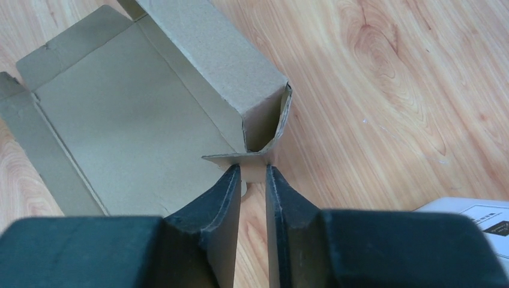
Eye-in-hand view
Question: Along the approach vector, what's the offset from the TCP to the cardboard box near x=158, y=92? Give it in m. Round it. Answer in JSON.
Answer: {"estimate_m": 0.12}

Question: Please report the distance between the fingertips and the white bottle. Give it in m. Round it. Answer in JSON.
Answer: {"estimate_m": 0.16}

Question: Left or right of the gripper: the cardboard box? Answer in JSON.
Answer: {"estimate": "left"}

